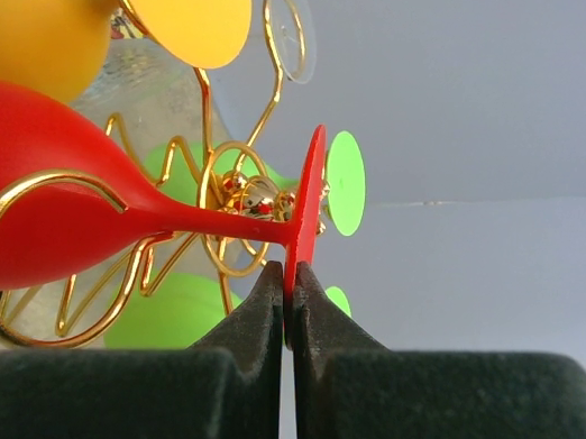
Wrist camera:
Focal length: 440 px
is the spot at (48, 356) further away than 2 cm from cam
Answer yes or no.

yes

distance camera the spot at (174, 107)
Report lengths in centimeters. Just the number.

60.3

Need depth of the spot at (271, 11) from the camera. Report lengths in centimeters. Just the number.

23.4

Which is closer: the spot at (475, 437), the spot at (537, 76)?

spot at (475, 437)

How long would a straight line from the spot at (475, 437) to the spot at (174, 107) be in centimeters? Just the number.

62.3

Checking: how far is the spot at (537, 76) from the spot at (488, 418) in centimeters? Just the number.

61.9

